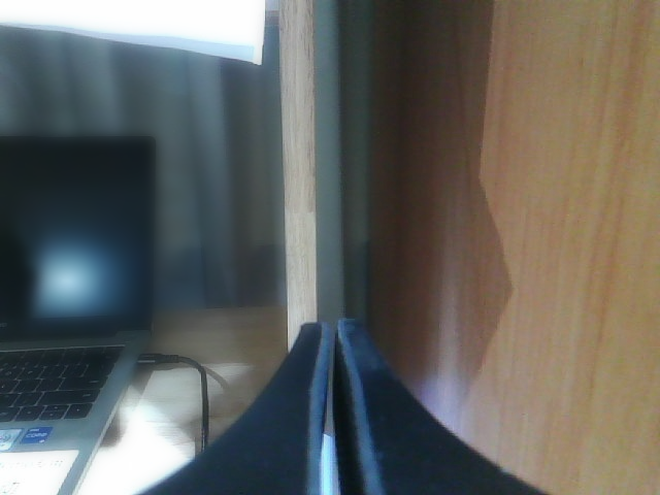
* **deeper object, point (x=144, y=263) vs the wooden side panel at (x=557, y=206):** Point (x=144, y=263).
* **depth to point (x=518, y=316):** 32.2 centimeters.
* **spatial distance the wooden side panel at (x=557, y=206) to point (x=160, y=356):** 38.8 centimeters.
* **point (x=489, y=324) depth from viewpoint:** 35.7 centimeters.
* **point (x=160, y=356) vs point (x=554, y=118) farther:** Point (x=160, y=356).
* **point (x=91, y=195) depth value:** 55.3 centimeters.
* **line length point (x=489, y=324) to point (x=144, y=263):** 36.8 centimeters.
